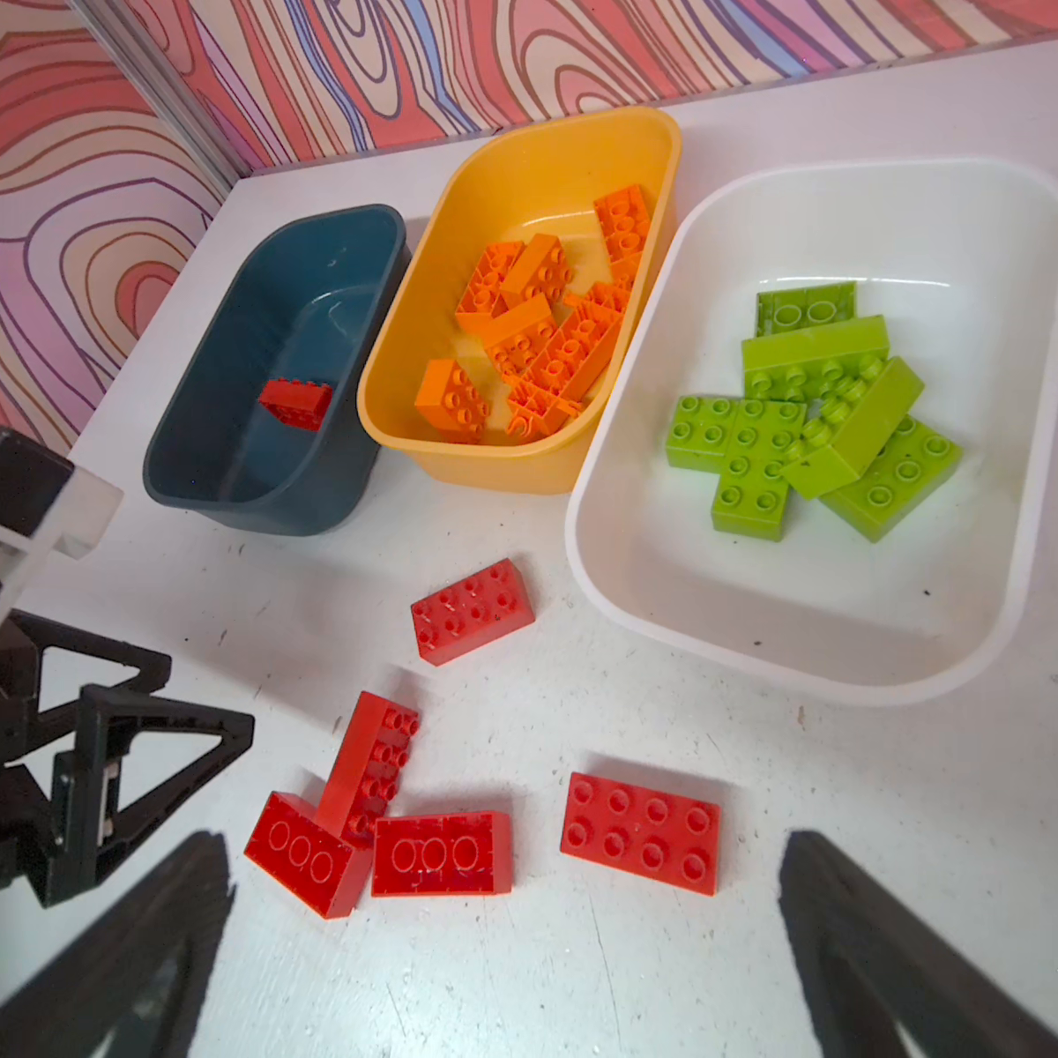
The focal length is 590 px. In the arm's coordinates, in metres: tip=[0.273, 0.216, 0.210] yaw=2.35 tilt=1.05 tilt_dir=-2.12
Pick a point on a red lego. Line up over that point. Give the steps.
Red lego: pixel (644, 831)
Where the gripper would land: (664, 882)
Gap right in the image ≈ -0.006 m
Gap up in the image ≈ 0.018 m
Image right, in the arm's axes = (cos(yaw), sin(yaw)) = (cos(2.35), sin(2.35)) = (-0.703, 0.711)
Image up, in the arm's axes = (-sin(yaw), cos(yaw)) = (-0.711, -0.703)
Move = gap right × image right + gap up × image up = -0.006 × (-0.703, 0.711) + 0.018 × (-0.711, -0.703) = (-0.009, -0.017) m
Target = tip + move = (0.273, 0.216) + (-0.009, -0.017) = (0.264, 0.199) m
Distance to move = √((-0.009)² + (-0.017)²) = 0.019 m
Already lined up (within 0.02 m)? 0.019 < 0.02, so yes
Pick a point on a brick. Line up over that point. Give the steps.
Brick: pixel (480, 607)
Where the gripper would land: (664, 882)
Gap right in the image ≈ -0.079 m
Gap up in the image ≈ 0.122 m
Image right, in the arm's axes = (cos(yaw), sin(yaw)) = (cos(2.35), sin(2.35)) = (-0.703, 0.711)
Image up, in the arm's axes = (-sin(yaw), cos(yaw)) = (-0.711, -0.703)
Move = gap right × image right + gap up × image up = -0.079 × (-0.703, 0.711) + 0.122 × (-0.711, -0.703) = (-0.031, -0.142) m
Target = tip + move = (0.273, 0.216) + (-0.031, -0.142) = (0.242, 0.074) m
Distance to move = √((-0.031)² + (-0.142)²) = 0.145 m
Already lined up (within 0.02 m)? 0.145 ≥ 0.02, so no
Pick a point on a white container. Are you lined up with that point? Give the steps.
White container: pixel (838, 614)
Where the gripper would land: (664, 882)
Gap right in the image ≈ 0.089 m
Gap up in the image ≈ 0.097 m
Image right, in the arm's axes = (cos(yaw), sin(yaw)) = (cos(2.35), sin(2.35)) = (-0.703, 0.711)
Image up, in the arm's axes = (-sin(yaw), cos(yaw)) = (-0.711, -0.703)
Move = gap right × image right + gap up × image up = 0.089 × (-0.703, 0.711) + 0.097 × (-0.711, -0.703) = (-0.132, -0.005) m
Target = tip + move = (0.273, 0.216) + (-0.132, -0.005) = (0.141, 0.211) m
Distance to move = √((-0.132)² + (-0.005)²) = 0.132 m
Lined up (within 0.02 m)? 0.132 ≥ 0.02, so no
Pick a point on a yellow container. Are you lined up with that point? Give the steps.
Yellow container: pixel (532, 182)
Where the gripper would land: (664, 882)
Gap right in the image ≈ -0.028 m
Gap up in the image ≈ 0.421 m
Image right, in the arm's axes = (cos(yaw), sin(yaw)) = (cos(2.35), sin(2.35)) = (-0.703, 0.711)
Image up, in the arm's axes = (-sin(yaw), cos(yaw)) = (-0.711, -0.703)
Move = gap right × image right + gap up × image up = -0.028 × (-0.703, 0.711) + 0.421 × (-0.711, -0.703) = (-0.280, -0.316) m
Target = tip + move = (0.273, 0.216) + (-0.280, -0.316) = (-0.007, -0.100) m
Distance to move = √((-0.280)² + (-0.316)²) = 0.422 m
Lined up (within 0.02 m)? 0.422 ≥ 0.02, so no
